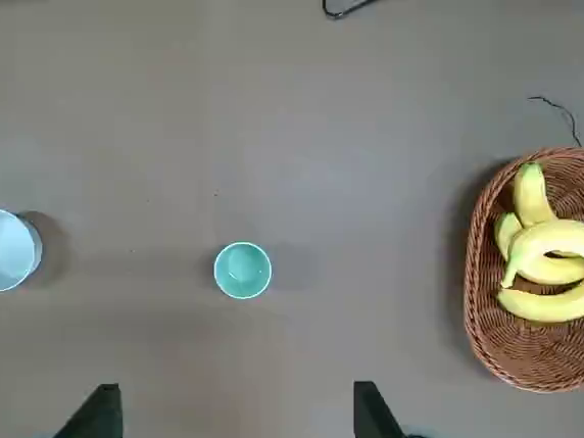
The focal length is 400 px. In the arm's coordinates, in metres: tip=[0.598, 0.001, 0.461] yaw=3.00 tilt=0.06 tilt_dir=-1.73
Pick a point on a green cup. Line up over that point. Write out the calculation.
Green cup: at (242, 265)
Spot straight below the gripper: (257, 267)
Error right in the picture: about -0.022 m
Error up in the picture: about 0.001 m
Picture right, in the arm's axes = (cos(yaw), sin(yaw)) = (cos(3.00), sin(3.00)) = (-0.990, 0.141)
Picture up, in the arm's axes = (-sin(yaw), cos(yaw)) = (-0.141, -0.990)
Move = error right * picture right + error up * picture up = -0.022 * (-0.990, 0.141) + 0.001 * (-0.141, -0.990) = (0.022, -0.004) m
Goal = tip + move = (0.598, 0.001) + (0.022, -0.004) = (0.620, -0.003) m
Distance to move = sqrt(0.022^2 + (-0.004)^2) = 0.022 m
Lined up already (within 0.02 m)? 0.022 >= 0.02, so no
